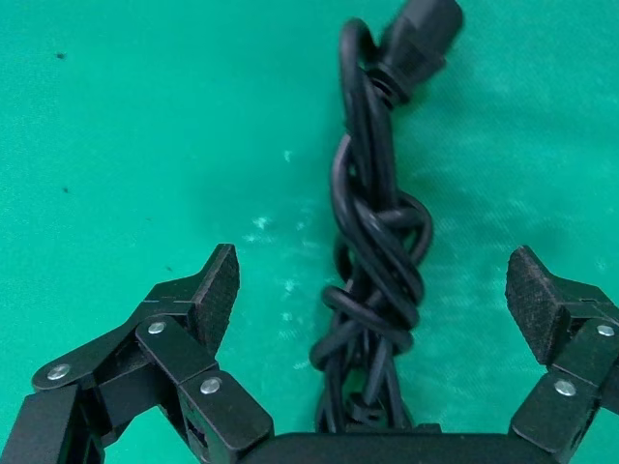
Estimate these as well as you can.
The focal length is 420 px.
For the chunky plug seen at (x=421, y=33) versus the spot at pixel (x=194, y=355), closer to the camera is the spot at pixel (x=194, y=355).
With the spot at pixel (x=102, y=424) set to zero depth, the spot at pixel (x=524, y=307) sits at 0.035 meters.
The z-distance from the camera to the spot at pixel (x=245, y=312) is 0.191 meters.
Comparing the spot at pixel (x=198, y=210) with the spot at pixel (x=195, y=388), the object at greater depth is the spot at pixel (x=198, y=210).
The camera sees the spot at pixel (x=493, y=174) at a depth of 0.168 meters.
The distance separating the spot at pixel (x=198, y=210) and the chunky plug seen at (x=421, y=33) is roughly 0.112 meters.
